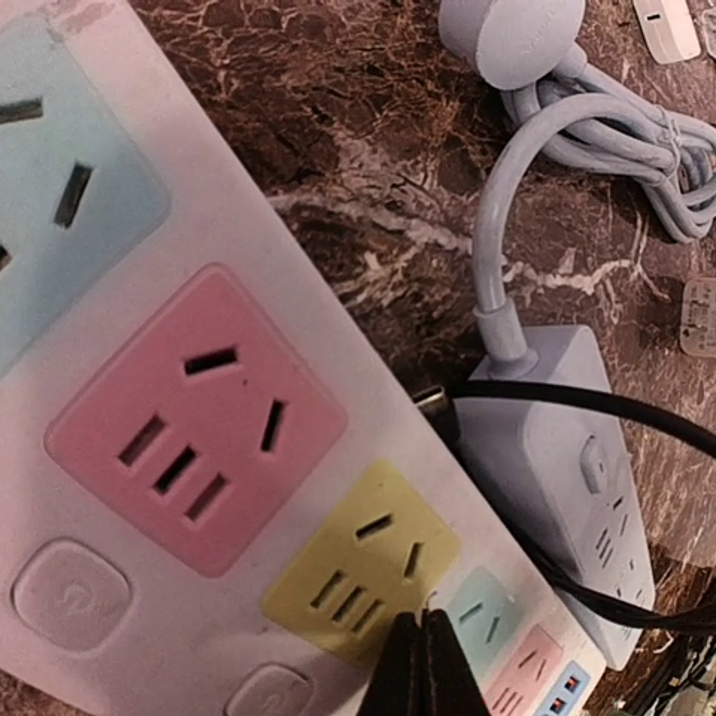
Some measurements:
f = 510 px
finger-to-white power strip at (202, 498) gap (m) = 0.054
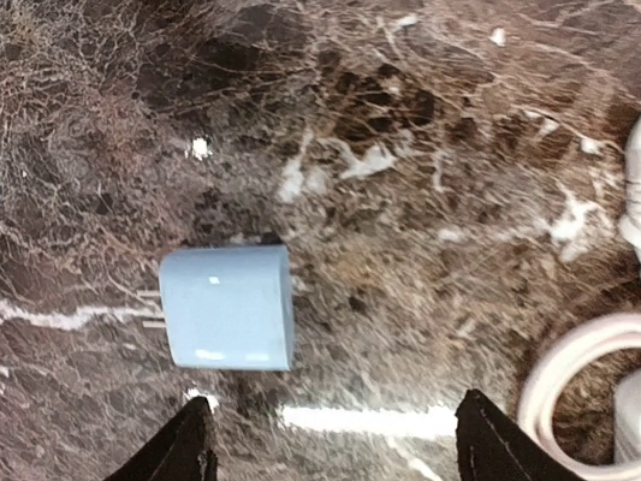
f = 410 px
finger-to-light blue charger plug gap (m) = 0.054
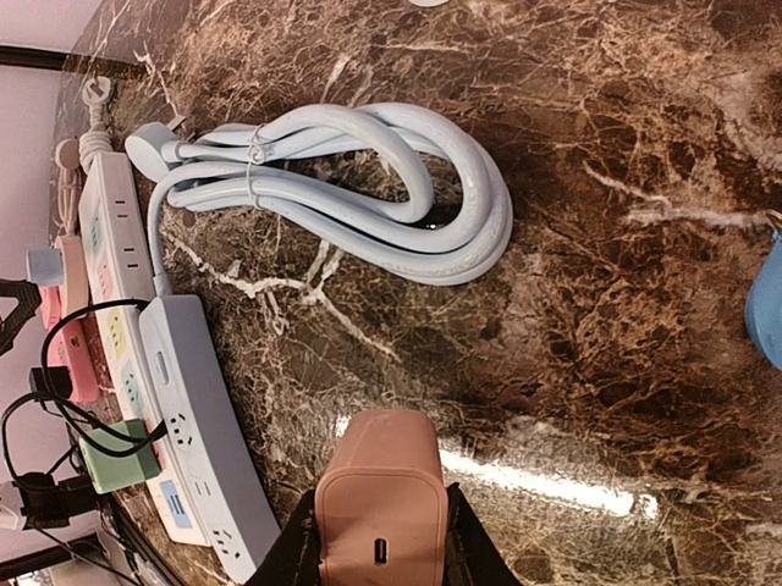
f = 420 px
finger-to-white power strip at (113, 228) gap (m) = 0.266
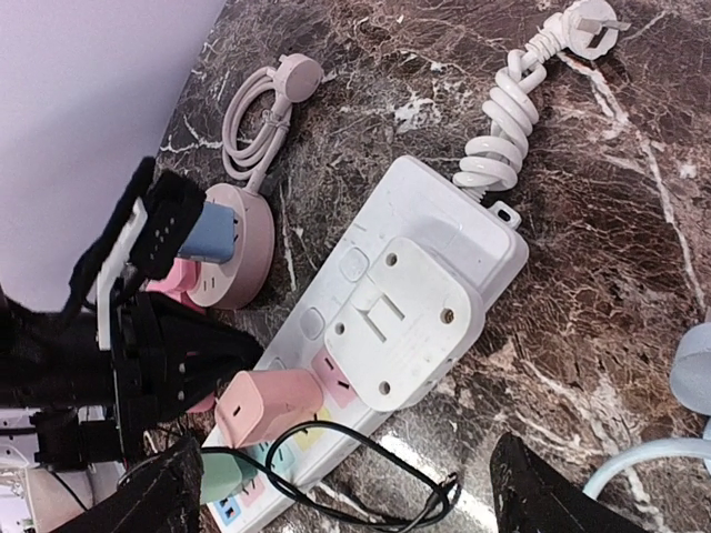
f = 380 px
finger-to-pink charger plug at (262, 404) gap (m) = 0.081
